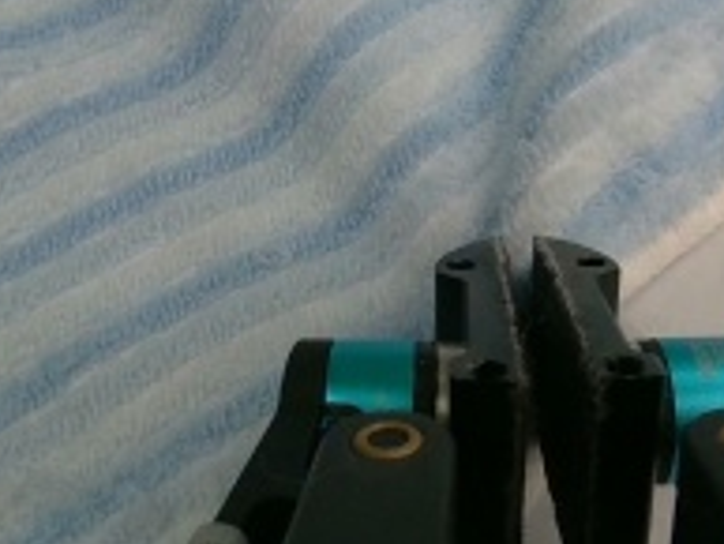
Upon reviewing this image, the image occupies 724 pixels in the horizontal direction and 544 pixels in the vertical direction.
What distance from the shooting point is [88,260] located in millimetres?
123

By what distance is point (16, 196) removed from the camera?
0.420 ft

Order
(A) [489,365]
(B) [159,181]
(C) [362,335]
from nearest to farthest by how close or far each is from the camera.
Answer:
(A) [489,365] → (C) [362,335] → (B) [159,181]

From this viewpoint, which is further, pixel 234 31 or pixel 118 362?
pixel 234 31

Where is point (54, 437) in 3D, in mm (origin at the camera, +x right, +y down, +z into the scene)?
(-41, 22, 112)

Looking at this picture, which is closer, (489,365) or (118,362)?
(489,365)

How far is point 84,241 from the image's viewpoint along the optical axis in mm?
124

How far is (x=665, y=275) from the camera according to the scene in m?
0.12

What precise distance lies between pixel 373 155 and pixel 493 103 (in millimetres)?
21

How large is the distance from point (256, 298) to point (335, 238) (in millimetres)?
15

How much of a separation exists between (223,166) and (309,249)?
0.80 inches

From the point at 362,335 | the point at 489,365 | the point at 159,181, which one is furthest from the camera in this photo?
the point at 159,181

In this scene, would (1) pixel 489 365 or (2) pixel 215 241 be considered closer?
(1) pixel 489 365

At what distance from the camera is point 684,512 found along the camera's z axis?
0.07m

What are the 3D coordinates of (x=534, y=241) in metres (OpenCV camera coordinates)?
(0.021, -0.004, 0.098)

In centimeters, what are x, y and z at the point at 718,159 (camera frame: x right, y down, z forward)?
(5.6, -1.8, 12.3)

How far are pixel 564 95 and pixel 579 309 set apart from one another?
2.28 inches

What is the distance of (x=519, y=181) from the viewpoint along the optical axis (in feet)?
0.40

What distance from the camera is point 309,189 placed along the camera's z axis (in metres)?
0.13

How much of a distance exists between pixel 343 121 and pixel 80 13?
0.168 feet

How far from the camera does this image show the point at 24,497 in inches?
4.31

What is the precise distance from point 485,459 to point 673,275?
0.05m

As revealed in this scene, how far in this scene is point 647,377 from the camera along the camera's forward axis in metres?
0.07
